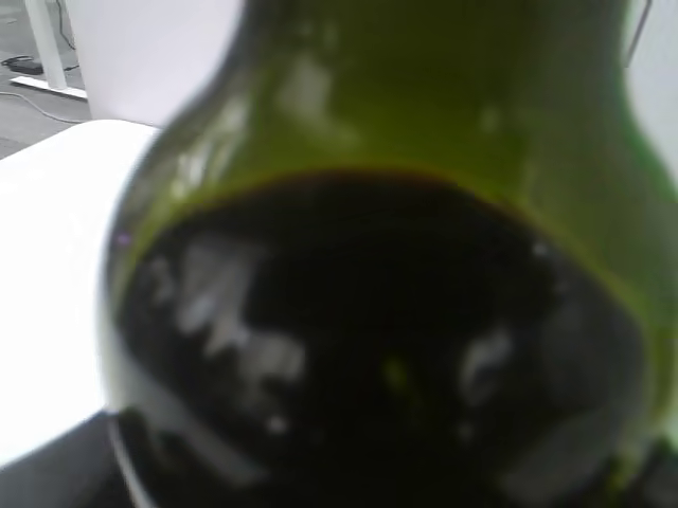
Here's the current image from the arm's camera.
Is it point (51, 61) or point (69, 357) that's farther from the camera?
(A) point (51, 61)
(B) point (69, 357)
(A)
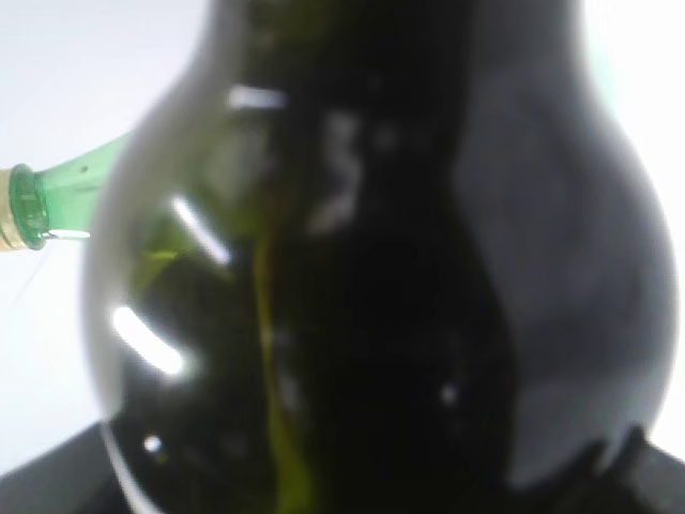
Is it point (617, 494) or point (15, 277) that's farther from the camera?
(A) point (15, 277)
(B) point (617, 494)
(A)
